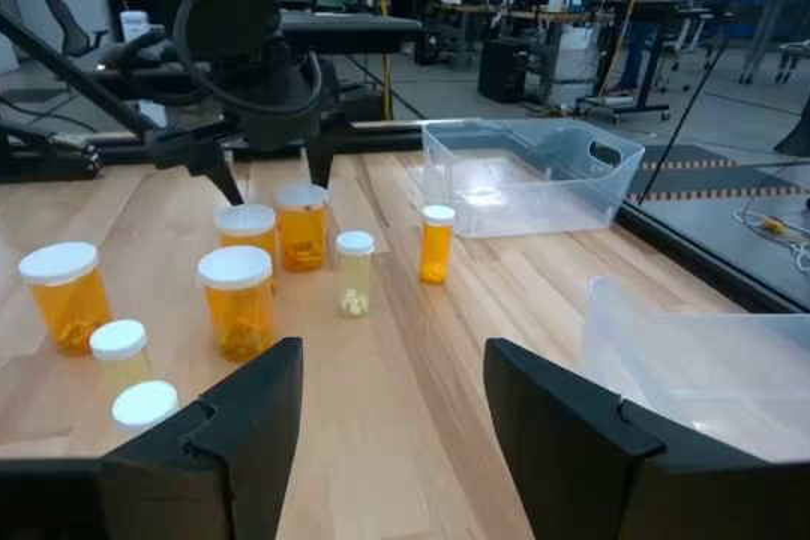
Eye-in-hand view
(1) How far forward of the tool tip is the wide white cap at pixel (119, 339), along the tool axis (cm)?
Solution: 12.6 cm
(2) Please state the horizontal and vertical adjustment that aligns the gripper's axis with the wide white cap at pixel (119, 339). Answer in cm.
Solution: 13.3 cm left, 6.5 cm down
